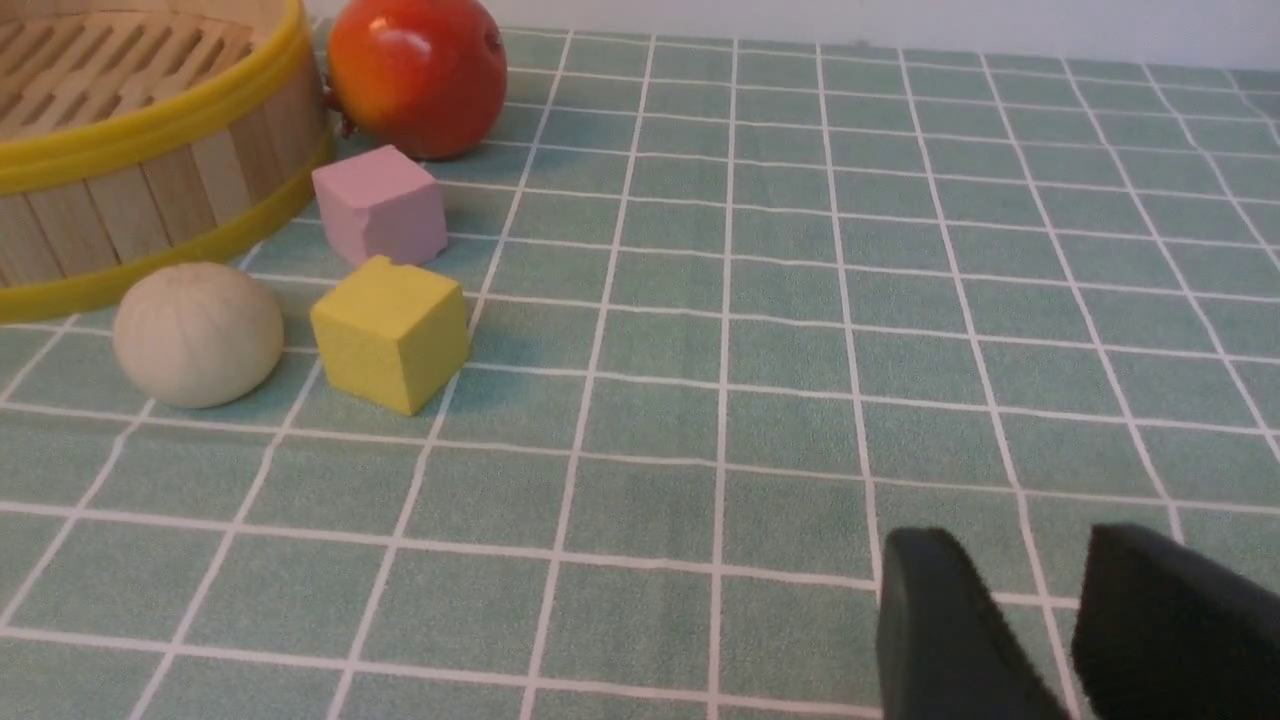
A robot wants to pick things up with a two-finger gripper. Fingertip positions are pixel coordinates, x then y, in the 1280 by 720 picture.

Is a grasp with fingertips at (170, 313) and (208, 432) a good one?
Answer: Yes

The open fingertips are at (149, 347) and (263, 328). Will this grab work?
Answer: No

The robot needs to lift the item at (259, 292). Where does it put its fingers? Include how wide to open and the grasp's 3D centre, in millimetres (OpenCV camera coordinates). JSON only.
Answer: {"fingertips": [[129, 417], [292, 307]], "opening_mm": 66, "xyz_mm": [-150, -6, 309]}

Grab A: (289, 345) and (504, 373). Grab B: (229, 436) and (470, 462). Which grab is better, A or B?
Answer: A

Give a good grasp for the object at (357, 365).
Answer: [[304, 325], [497, 388]]

